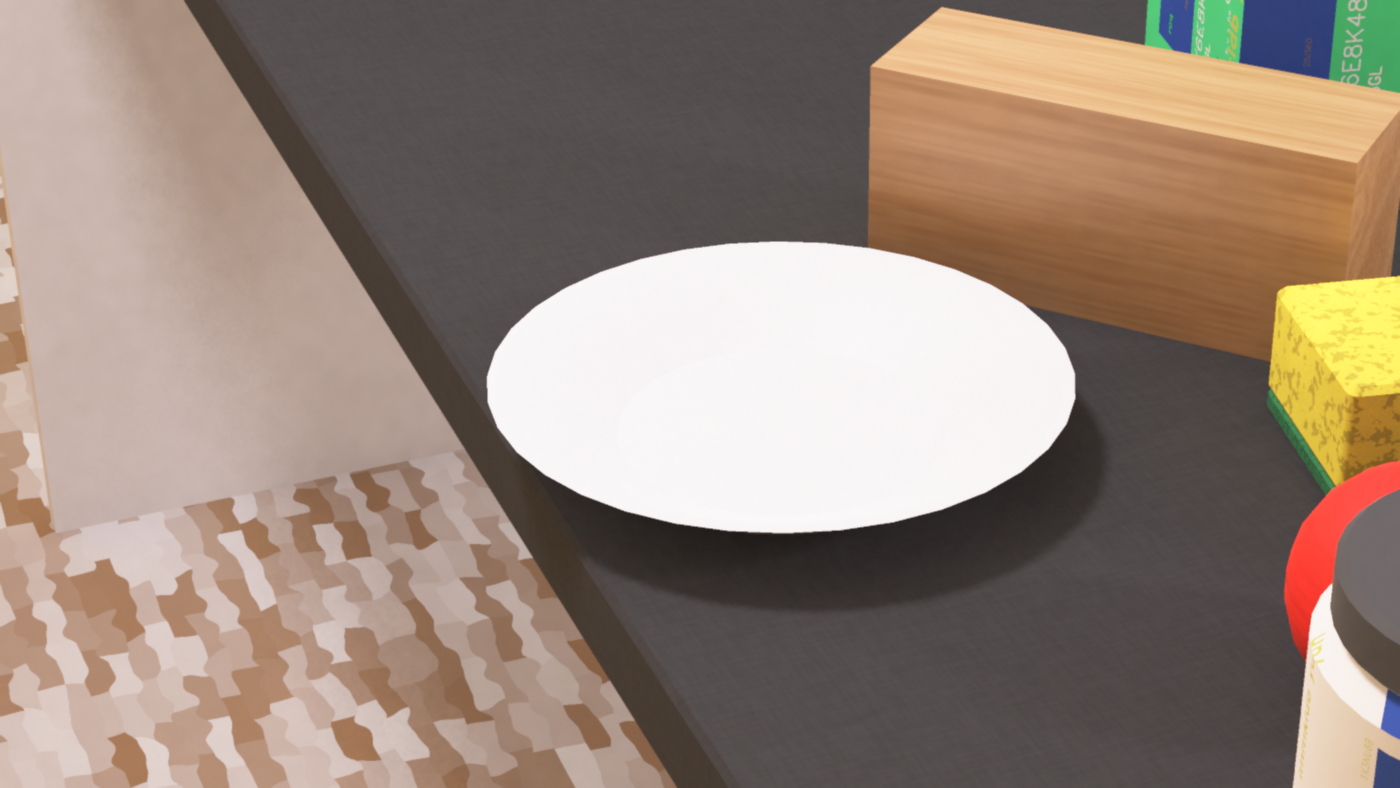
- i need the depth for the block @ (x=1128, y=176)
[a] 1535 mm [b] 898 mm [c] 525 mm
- [b]
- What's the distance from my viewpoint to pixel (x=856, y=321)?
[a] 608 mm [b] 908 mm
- [b]
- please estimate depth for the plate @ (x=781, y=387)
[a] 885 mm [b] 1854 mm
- [a]
